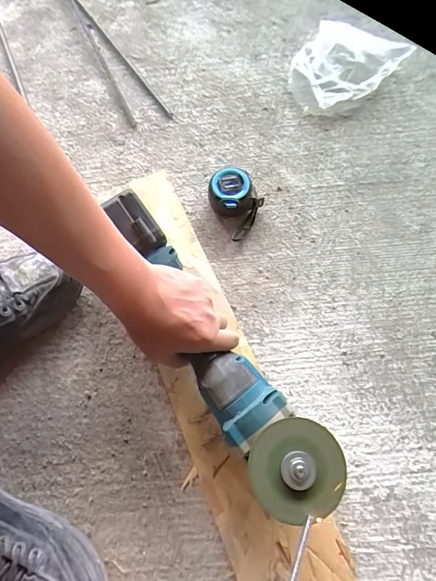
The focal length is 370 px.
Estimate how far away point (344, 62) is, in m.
0.537
